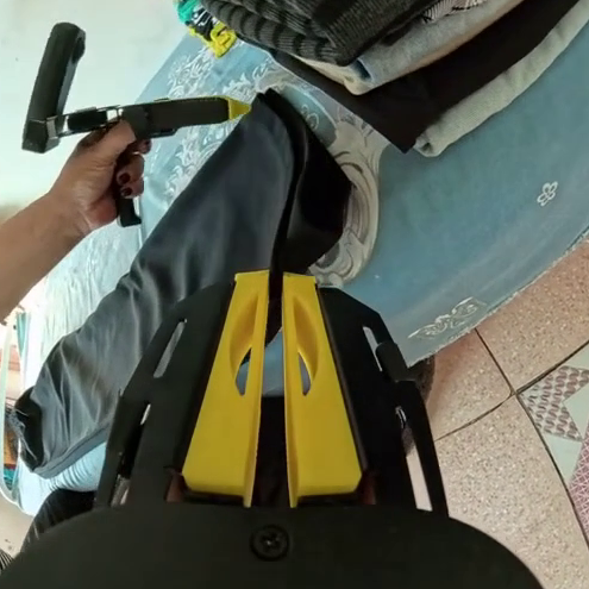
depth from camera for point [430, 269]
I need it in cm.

33.0

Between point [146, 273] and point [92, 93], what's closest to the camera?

point [146, 273]

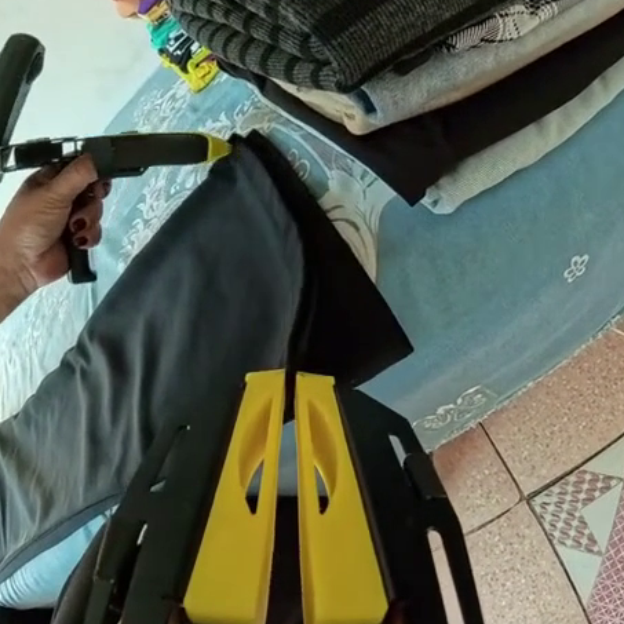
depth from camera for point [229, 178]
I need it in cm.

45.6

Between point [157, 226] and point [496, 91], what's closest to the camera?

point [496, 91]

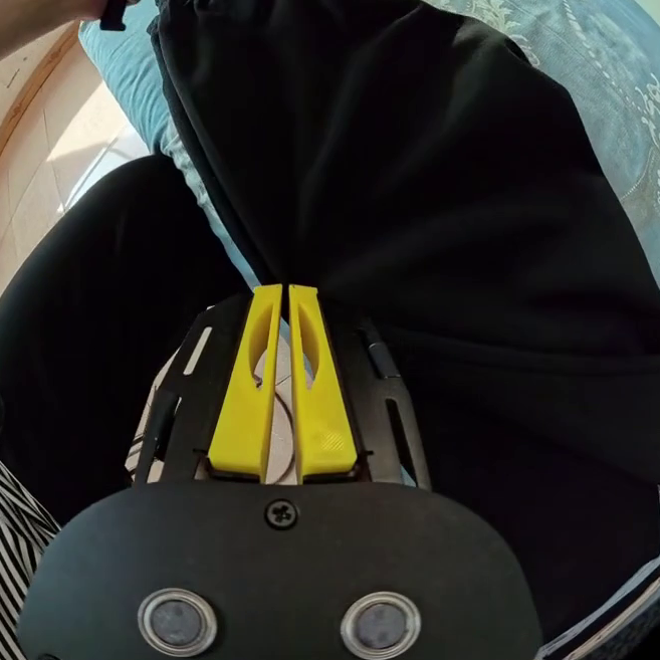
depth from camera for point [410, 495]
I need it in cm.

5.4

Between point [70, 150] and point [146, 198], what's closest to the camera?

point [146, 198]

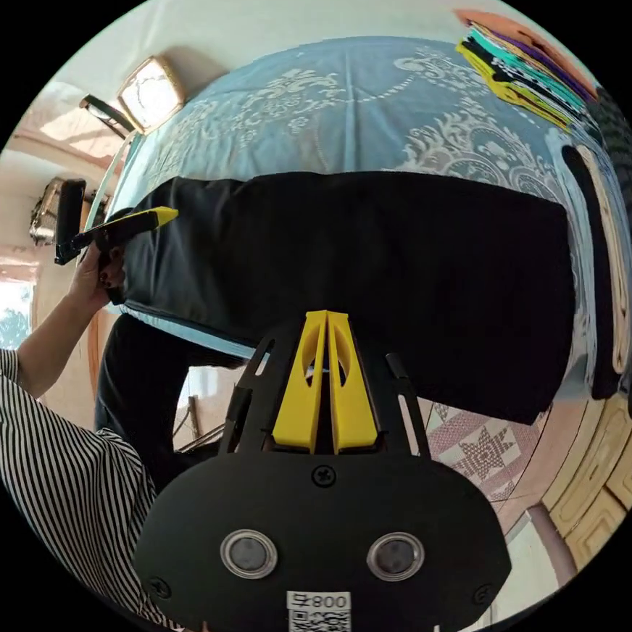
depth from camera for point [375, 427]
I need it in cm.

6.1

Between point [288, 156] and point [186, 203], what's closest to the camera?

point [288, 156]

